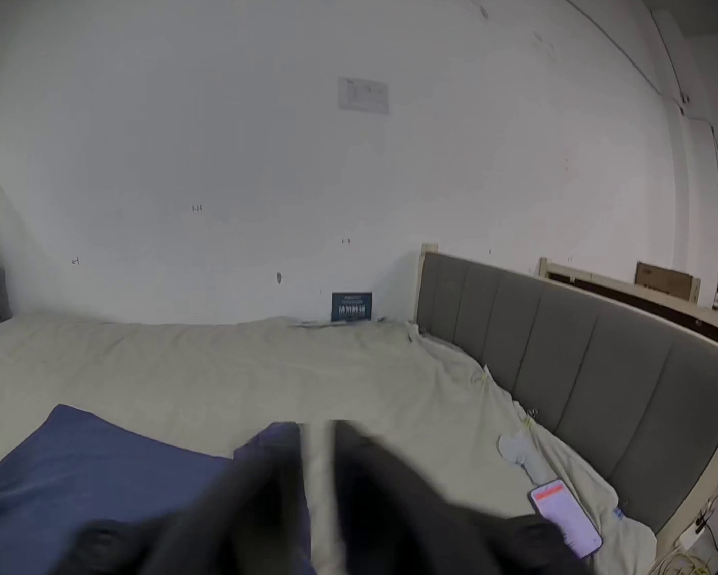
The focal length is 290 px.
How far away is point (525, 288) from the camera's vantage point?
62.8 centimetres

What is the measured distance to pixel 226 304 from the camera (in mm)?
1108

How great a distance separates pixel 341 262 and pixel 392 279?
0.783 ft

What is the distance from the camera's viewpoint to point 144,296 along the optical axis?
100.4 centimetres

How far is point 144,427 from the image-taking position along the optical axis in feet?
1.36

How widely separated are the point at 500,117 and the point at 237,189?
135.1 centimetres

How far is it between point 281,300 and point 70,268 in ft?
3.44

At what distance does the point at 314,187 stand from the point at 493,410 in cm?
98.7

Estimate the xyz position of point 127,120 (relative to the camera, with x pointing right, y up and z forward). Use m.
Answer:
(-0.957, 0.744, 0.827)

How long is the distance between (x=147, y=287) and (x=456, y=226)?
141.8 cm

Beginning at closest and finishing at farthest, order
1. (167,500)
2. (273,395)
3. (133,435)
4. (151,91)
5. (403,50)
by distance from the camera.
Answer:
(167,500) → (133,435) → (273,395) → (151,91) → (403,50)

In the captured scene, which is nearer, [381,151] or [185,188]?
[185,188]

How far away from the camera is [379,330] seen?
3.567 feet

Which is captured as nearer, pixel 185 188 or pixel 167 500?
pixel 167 500

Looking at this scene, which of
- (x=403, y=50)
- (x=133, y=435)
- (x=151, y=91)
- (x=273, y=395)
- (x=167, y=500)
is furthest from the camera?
(x=403, y=50)

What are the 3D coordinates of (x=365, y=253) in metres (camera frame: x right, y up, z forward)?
(0.028, 0.145, 1.219)

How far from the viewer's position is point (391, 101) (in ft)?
3.63

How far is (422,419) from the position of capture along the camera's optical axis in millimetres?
557

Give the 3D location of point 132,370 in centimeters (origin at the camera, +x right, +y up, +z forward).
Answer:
(-61.5, -22.5, 60.1)

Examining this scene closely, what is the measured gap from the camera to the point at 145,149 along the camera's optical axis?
887mm

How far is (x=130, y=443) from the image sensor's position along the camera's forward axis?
0.36 meters

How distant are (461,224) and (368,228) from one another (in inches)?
18.12

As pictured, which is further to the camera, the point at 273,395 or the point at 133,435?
the point at 273,395
